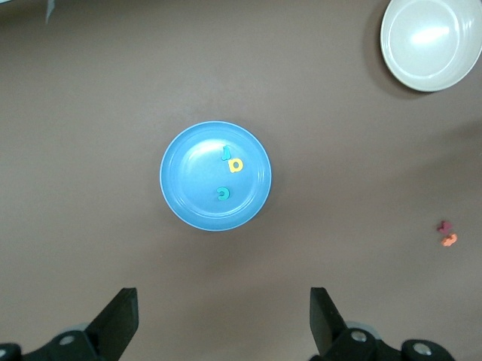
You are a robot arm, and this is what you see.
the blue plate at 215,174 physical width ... 200 mm
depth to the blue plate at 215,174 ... 538 mm
